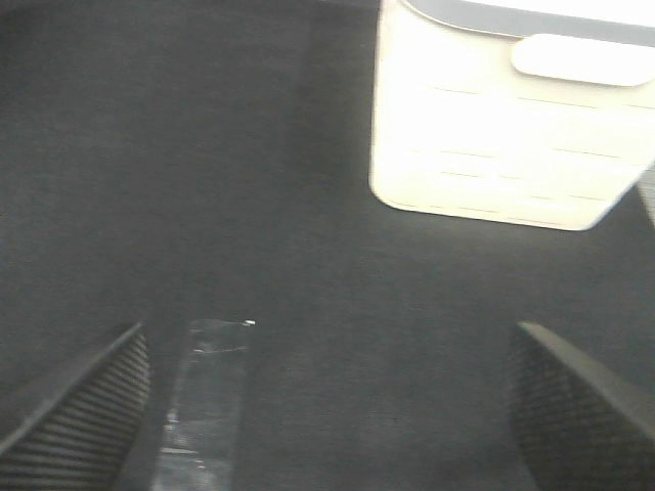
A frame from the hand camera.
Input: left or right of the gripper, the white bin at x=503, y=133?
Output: Right.
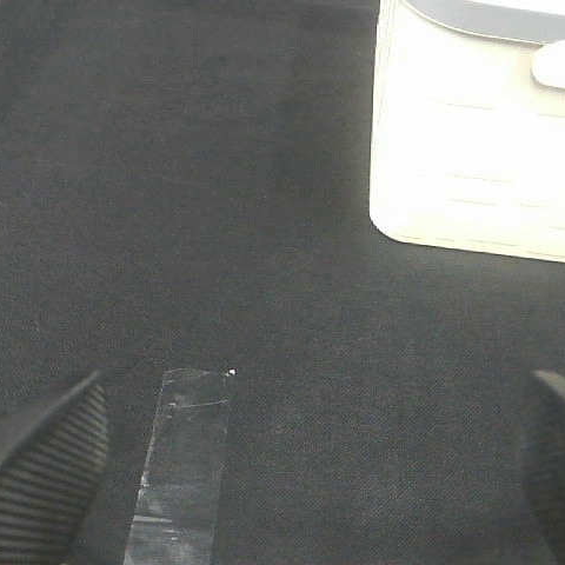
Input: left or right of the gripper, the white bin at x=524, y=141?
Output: Right.
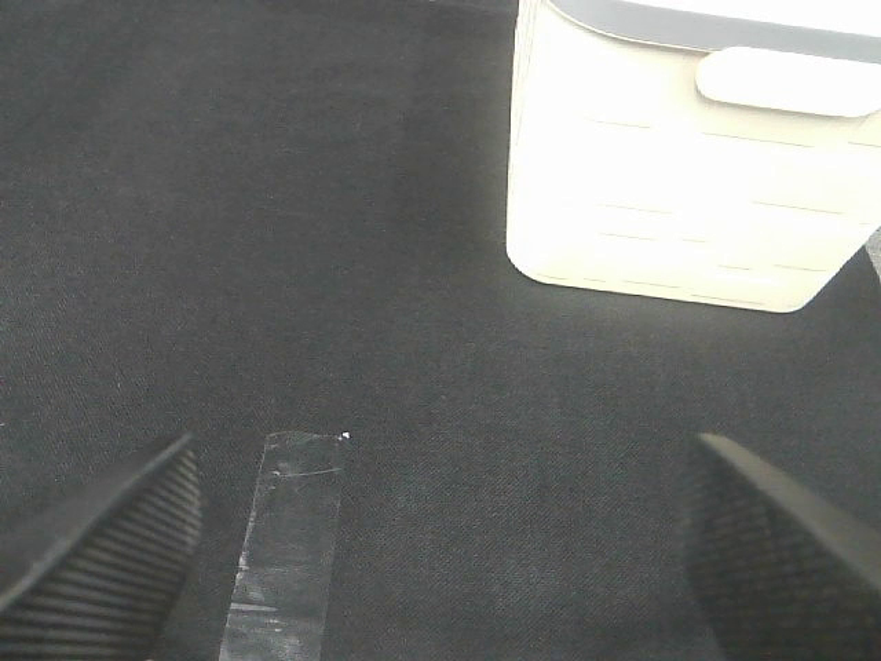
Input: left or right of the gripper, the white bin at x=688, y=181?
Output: Right.
